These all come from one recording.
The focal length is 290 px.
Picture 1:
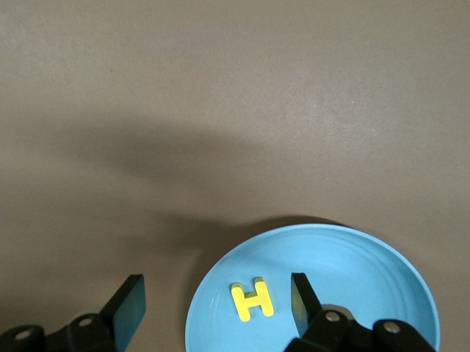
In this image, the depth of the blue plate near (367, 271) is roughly 9.0 inches.
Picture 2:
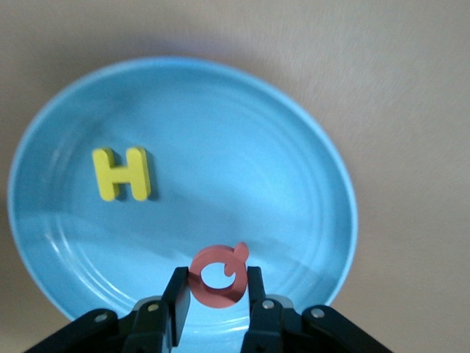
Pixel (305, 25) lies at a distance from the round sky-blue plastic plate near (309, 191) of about 3.5 inches.
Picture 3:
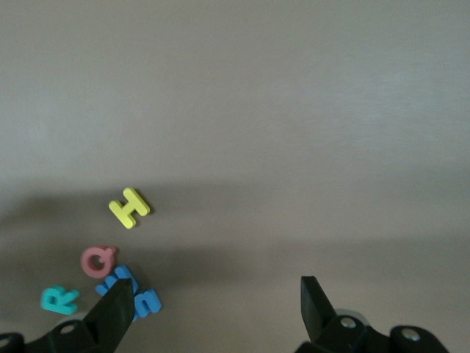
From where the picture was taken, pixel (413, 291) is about 10.4 inches away.
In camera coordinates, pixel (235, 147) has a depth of 10.5 inches.
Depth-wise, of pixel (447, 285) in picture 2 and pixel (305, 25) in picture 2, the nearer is pixel (305, 25) in picture 2.
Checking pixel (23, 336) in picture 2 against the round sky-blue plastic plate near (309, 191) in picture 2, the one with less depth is the round sky-blue plastic plate near (309, 191) in picture 2.
